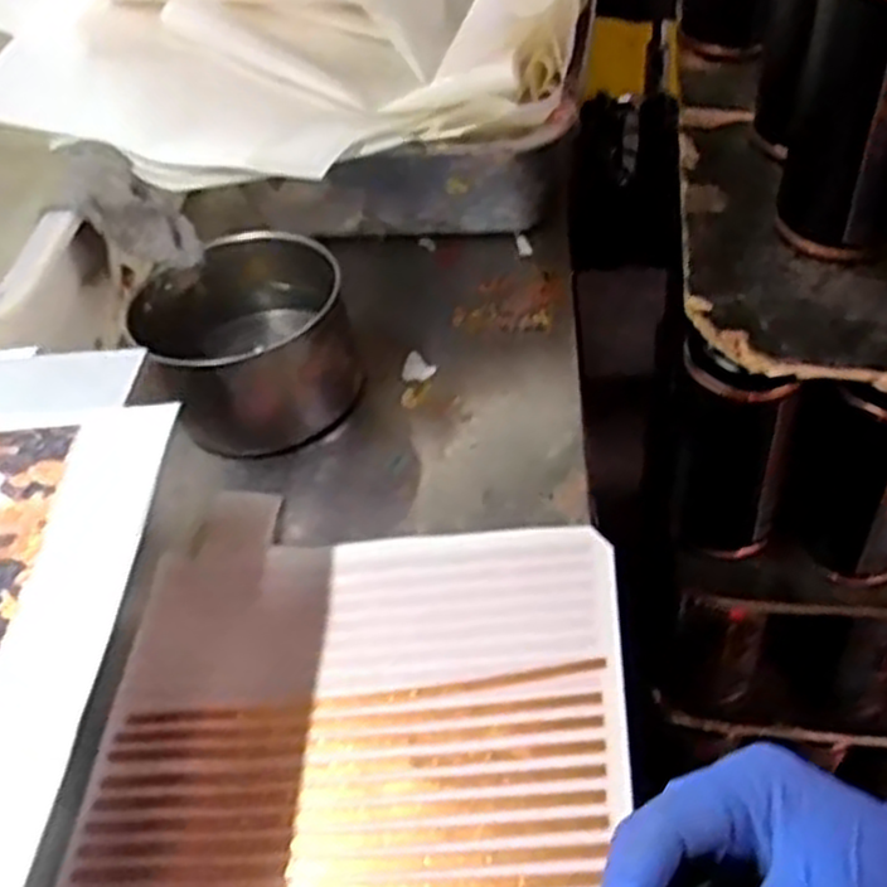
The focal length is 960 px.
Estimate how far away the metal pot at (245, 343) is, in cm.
66.7
